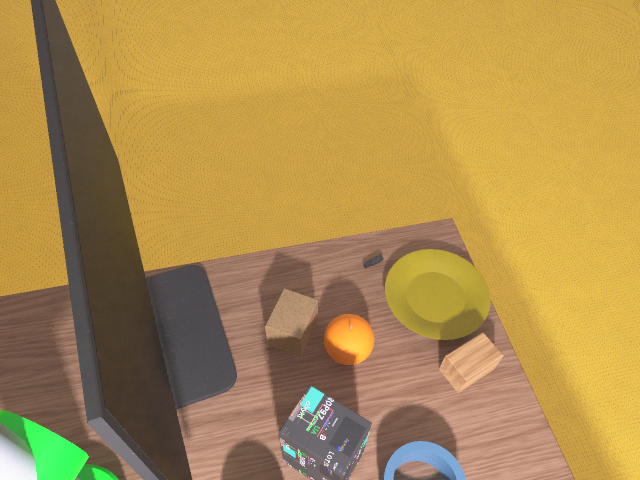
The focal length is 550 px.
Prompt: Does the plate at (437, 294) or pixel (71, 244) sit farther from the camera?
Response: plate at (437, 294)

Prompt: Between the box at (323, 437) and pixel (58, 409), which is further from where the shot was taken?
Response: pixel (58, 409)

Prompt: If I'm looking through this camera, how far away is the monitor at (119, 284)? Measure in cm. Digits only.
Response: 48.9

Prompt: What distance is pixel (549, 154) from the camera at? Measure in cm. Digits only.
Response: 205.3

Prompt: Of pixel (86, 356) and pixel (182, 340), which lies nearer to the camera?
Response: pixel (86, 356)

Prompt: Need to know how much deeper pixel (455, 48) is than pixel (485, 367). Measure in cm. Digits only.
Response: 170.0

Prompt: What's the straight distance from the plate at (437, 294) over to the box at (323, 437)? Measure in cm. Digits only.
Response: 33.5

